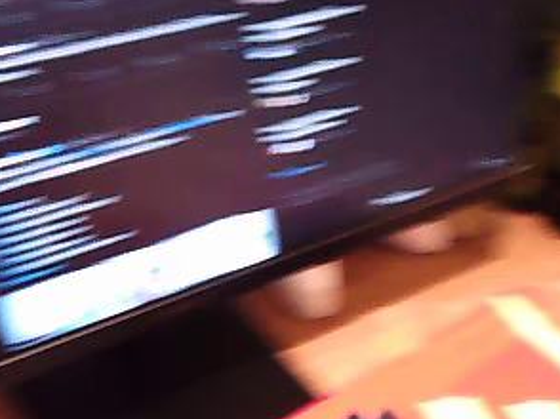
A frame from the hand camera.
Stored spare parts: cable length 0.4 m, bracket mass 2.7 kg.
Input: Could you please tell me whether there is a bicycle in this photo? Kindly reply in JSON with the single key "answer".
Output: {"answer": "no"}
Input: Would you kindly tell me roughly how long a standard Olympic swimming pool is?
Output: 50 metres
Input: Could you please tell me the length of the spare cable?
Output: 0.4 m
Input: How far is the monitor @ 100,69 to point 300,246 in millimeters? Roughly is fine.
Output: approx. 161 mm
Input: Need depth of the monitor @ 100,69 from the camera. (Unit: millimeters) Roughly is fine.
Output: approx. 428 mm
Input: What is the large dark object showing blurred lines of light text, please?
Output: A monitor
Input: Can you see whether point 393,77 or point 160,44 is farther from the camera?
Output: point 393,77
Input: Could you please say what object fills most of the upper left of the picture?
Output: A screen
